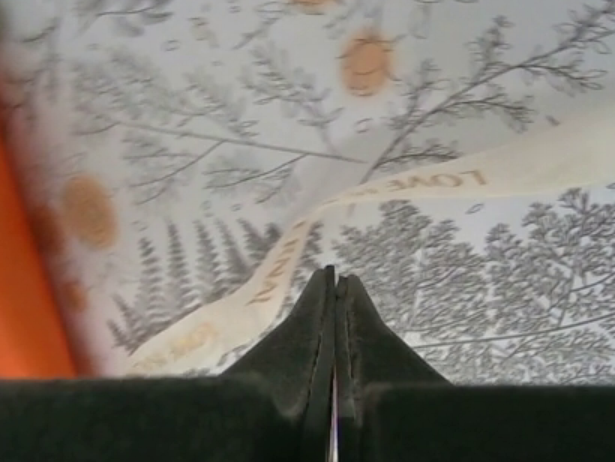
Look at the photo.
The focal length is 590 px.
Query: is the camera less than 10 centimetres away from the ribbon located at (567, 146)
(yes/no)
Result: No
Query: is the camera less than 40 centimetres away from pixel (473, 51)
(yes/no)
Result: Yes
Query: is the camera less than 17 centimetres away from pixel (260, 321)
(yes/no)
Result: No
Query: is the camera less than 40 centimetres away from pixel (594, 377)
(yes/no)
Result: Yes
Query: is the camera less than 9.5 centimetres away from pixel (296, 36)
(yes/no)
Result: No
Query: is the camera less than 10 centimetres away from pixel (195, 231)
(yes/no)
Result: No
